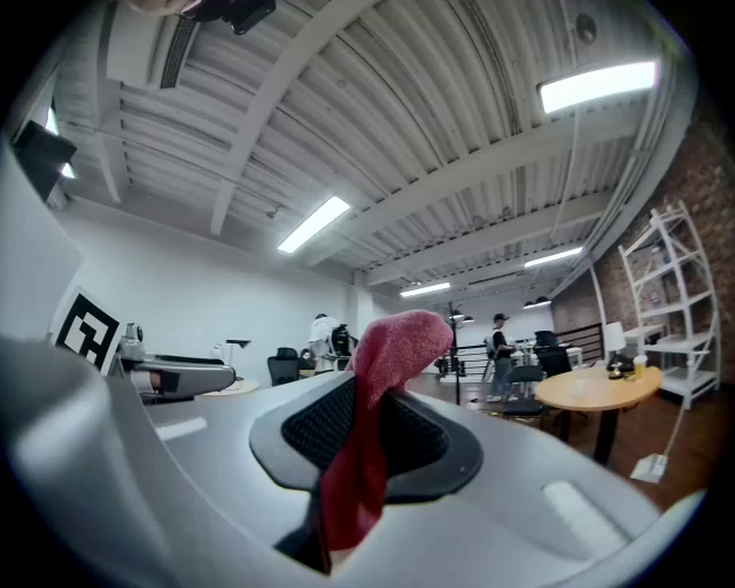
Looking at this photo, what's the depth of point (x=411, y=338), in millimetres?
Point (x=411, y=338) sits about 108 millimetres away.
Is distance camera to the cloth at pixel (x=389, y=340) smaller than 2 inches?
No.
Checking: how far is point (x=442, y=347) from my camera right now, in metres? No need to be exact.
0.11 metres or so.
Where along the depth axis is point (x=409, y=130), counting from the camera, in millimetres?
Close to 995 millimetres.
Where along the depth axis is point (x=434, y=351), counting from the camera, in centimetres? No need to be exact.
Depth: 11 centimetres.
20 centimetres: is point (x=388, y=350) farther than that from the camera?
No.
